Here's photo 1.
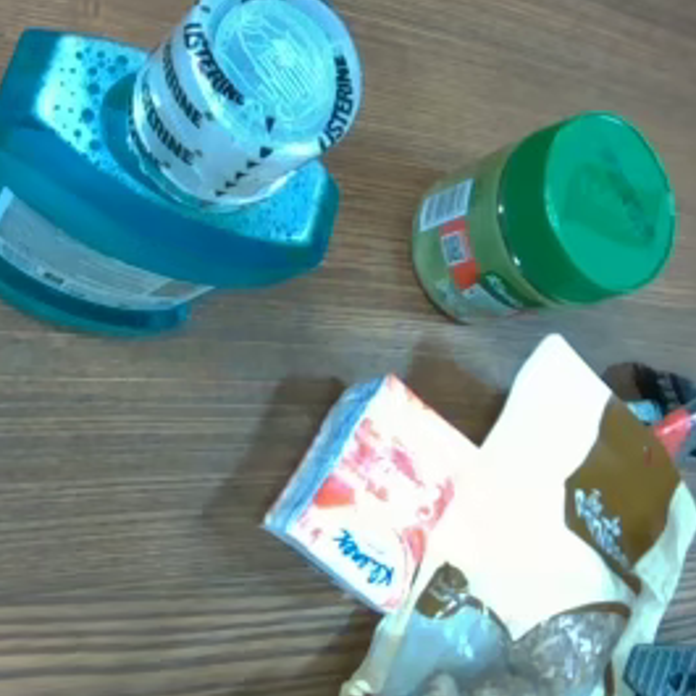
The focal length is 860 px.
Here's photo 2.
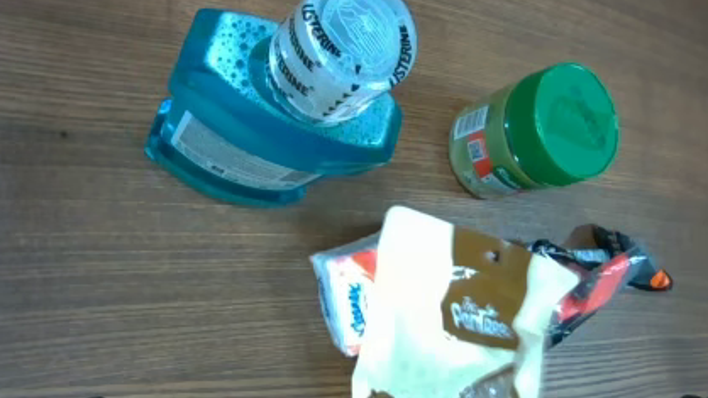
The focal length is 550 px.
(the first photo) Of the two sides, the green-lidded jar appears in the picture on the right.
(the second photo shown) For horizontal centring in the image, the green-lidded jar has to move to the left.
